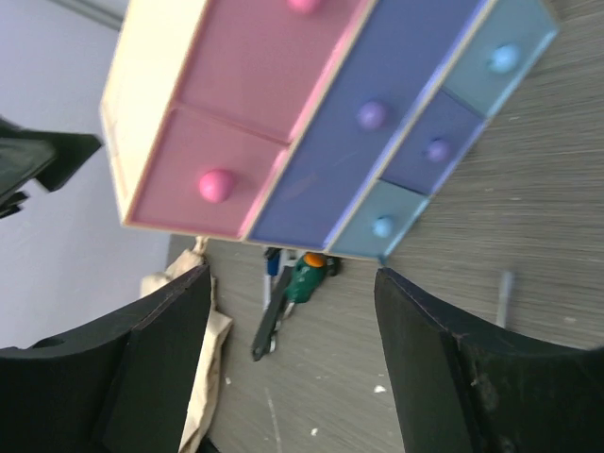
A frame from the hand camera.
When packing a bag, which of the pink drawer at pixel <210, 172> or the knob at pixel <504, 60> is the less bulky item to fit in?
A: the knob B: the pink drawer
A

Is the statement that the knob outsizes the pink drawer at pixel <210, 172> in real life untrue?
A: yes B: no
A

